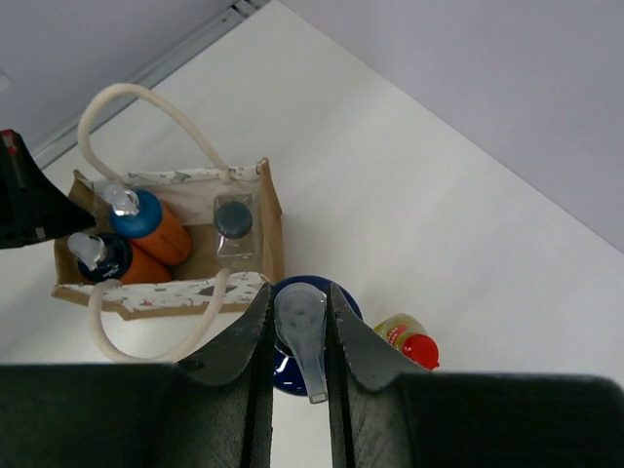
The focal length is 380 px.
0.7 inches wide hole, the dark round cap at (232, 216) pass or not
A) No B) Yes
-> A) No
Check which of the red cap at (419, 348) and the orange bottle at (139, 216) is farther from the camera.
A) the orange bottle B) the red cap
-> A) the orange bottle
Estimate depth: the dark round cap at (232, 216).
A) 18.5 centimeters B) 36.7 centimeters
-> B) 36.7 centimeters
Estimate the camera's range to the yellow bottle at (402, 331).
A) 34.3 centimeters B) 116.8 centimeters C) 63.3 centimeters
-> A) 34.3 centimeters
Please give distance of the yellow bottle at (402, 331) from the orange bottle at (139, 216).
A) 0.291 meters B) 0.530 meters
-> A) 0.291 meters
